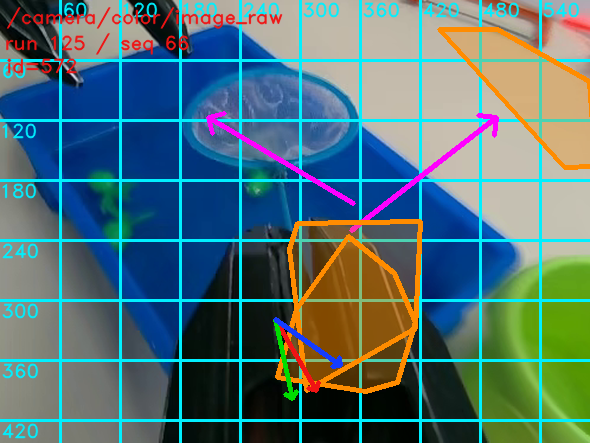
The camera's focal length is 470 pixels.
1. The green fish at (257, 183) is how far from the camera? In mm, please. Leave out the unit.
335
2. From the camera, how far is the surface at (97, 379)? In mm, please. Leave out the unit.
268
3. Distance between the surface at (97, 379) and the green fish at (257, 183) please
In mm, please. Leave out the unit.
166
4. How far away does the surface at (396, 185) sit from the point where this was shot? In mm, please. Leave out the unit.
300
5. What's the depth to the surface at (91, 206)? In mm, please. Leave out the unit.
327
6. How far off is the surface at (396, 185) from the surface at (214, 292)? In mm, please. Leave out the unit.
246
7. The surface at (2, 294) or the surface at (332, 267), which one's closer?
surface at (332, 267)
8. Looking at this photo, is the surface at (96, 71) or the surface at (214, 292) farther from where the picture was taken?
surface at (96, 71)
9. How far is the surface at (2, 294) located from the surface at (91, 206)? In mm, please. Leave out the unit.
83
